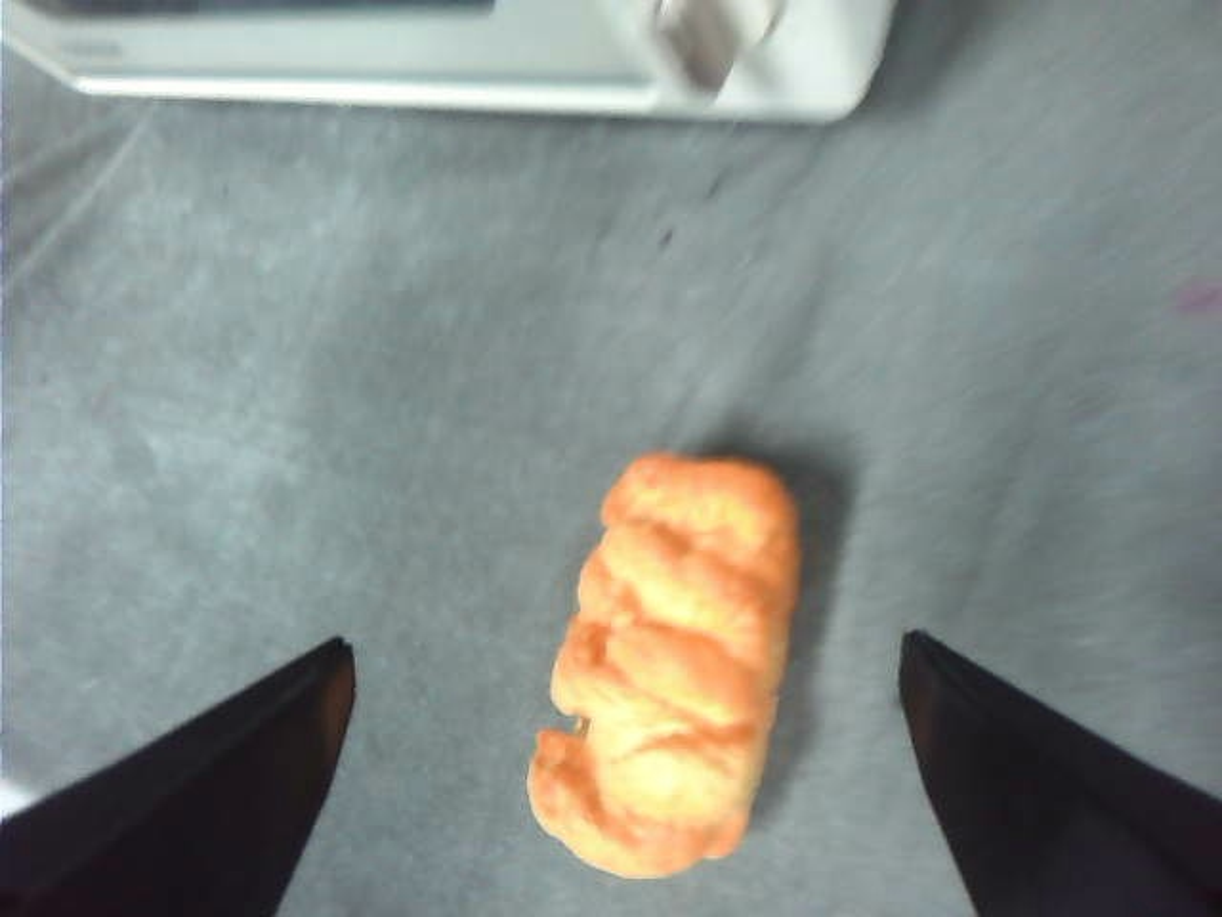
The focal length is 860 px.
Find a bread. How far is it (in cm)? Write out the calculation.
Pixel: (674, 660)
Opposite edges: (620, 876), (720, 458)
Span in pixels = √((720 - 620)² + (876 - 458)²) = 430 px
Actual span ≈ 10.5 cm
Depth = focal length × actual span / span in pixels = 860 × 10.5 / 430 = 21.0 cm
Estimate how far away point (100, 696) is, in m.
0.333
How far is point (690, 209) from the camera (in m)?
0.290
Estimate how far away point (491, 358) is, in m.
0.305
